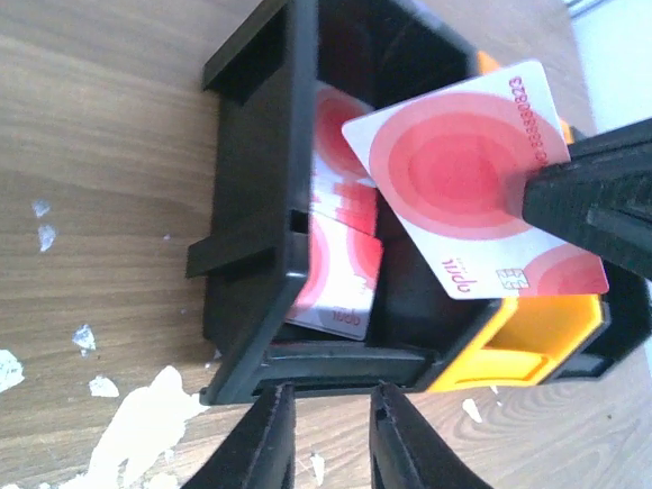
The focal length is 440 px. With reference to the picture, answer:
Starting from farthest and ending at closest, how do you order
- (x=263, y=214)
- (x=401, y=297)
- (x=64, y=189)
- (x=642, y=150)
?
(x=401, y=297), (x=64, y=189), (x=263, y=214), (x=642, y=150)

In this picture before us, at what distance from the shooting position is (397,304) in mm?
239

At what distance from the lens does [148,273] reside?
0.587 ft

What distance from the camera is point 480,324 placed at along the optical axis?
20.1cm

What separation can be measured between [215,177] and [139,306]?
69 millimetres

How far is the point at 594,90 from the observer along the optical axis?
0.667 meters

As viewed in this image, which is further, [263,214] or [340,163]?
[340,163]

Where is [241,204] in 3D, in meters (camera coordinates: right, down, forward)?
(-0.034, -0.016, 0.178)

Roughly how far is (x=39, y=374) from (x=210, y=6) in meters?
0.188

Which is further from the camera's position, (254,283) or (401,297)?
(401,297)

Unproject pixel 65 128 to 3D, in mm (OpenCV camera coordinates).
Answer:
(-100, -45, 170)

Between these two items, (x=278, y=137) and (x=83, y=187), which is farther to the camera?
(x=83, y=187)

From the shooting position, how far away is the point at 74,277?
16.1 cm

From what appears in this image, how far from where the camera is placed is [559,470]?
0.358 m

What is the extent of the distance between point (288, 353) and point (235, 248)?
0.043 meters

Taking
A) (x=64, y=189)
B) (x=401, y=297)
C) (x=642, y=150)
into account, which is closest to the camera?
(x=642, y=150)

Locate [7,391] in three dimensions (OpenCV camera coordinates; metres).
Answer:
(-0.104, 0.048, 0.142)

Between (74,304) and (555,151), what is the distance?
164 mm

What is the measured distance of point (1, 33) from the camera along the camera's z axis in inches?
6.43

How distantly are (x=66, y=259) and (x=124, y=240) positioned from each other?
2.2 cm

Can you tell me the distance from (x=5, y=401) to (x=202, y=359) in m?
0.069

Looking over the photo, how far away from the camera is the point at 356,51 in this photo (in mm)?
226

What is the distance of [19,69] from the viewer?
16.5 cm
